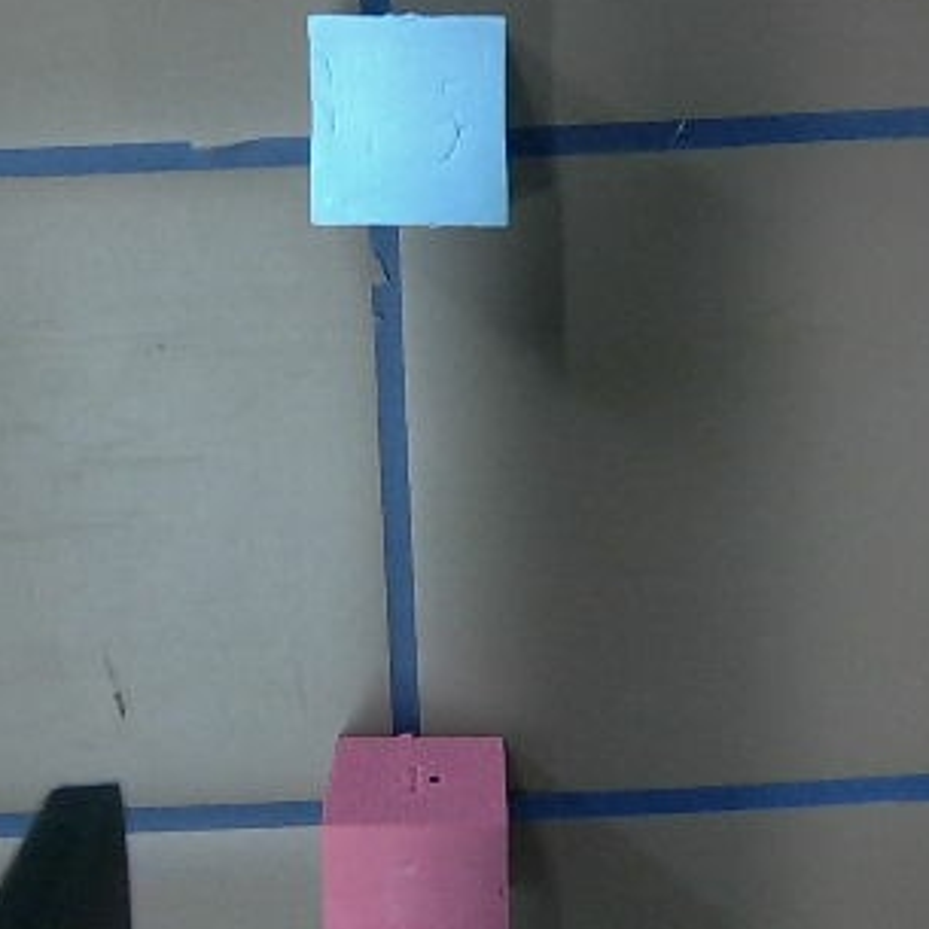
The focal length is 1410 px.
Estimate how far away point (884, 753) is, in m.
0.51
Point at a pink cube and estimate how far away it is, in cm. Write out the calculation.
Position in the image: (418, 805)
Edge pixels: (324, 866), (507, 866)
Size in the image = 507 − 324 = 183 px
Real size ≈ 6.1 cm
Depth = focal length × real size ÷ size in the image = 1410 × 6.1 ÷ 183 = 47.0 cm
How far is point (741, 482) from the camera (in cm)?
49.6
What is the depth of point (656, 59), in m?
0.47
